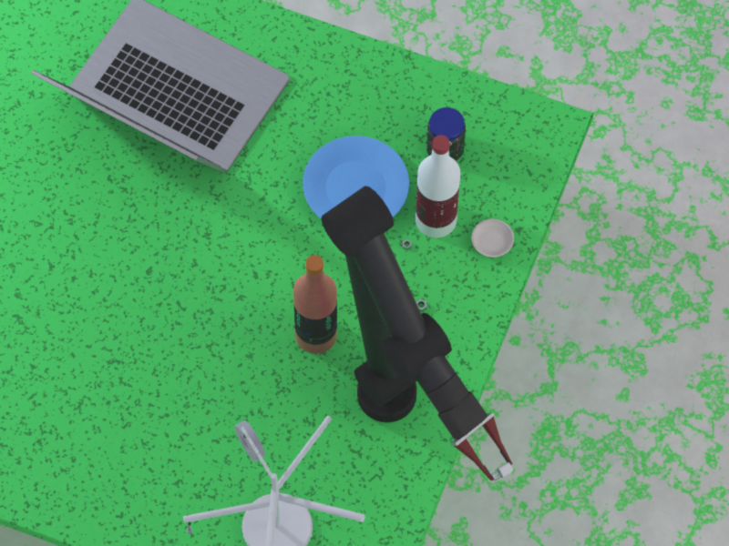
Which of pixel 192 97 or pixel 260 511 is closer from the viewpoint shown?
pixel 260 511

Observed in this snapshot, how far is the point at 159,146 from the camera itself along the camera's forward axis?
5.25m

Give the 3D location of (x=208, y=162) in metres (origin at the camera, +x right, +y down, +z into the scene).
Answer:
(-0.282, -0.200, 5.087)

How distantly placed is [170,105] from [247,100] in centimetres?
14.3

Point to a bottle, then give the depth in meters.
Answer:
(315,308), 4.905 meters

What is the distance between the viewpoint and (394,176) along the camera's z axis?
5.22 meters

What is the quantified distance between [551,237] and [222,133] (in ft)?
3.23

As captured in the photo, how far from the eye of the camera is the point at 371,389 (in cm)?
492.9

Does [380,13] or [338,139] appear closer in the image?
[338,139]

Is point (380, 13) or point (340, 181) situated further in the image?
point (380, 13)

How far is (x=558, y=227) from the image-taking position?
5969mm

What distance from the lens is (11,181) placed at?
5221mm

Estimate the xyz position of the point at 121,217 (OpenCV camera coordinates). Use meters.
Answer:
(-0.447, -0.101, 5.190)

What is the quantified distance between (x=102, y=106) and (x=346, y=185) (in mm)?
485

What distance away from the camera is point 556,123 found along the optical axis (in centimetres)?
528.0

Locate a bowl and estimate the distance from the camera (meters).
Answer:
[492, 237], 5.173 meters

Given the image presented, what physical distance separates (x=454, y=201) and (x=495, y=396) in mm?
832

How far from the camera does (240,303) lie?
16.791 feet

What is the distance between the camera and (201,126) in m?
5.26
